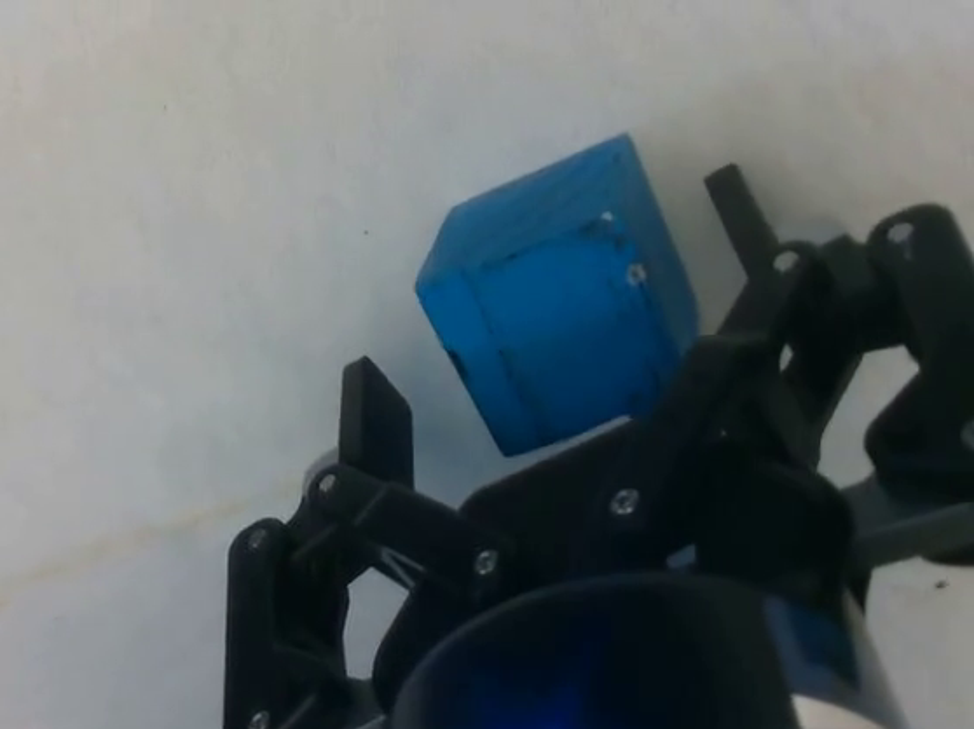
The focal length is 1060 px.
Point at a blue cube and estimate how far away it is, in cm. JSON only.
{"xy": [552, 288], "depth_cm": 22.6}
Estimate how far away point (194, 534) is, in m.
0.36
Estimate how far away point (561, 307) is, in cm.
22.8
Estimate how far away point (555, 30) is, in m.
0.25
